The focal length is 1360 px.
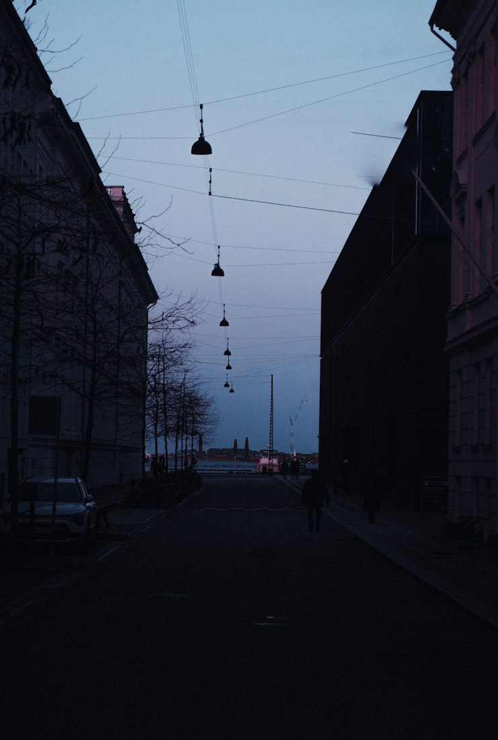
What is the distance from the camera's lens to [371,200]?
71.4m

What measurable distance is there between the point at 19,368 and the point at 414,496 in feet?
53.5

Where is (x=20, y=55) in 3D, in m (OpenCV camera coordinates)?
(-7.85, -10.82, 46.21)

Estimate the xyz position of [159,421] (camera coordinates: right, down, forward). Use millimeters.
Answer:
(-4937, 2827, 74898)

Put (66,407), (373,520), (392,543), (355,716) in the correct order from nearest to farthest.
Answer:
(355,716)
(392,543)
(373,520)
(66,407)

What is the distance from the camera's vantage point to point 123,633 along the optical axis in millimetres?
14043

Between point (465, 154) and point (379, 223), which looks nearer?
point (465, 154)

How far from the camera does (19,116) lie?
45.4 ft

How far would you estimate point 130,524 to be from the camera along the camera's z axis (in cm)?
4051

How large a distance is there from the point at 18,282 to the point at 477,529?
43.5 ft

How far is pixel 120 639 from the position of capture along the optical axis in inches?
532

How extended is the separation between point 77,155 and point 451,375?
99.4 ft

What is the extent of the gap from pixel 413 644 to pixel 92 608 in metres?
4.72

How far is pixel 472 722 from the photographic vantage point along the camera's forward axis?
30.0ft

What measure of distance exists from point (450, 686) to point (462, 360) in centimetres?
2485

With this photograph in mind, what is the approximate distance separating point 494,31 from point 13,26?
19098 mm

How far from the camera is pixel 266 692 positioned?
10345 mm

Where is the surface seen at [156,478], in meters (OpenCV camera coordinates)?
(-4.08, 4.78, 60.08)

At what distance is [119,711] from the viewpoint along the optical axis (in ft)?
30.7

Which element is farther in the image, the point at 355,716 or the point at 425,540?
the point at 425,540

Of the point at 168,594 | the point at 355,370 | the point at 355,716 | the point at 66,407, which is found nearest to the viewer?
the point at 355,716

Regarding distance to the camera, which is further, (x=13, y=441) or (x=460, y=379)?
(x=460, y=379)

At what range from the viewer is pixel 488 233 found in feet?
105
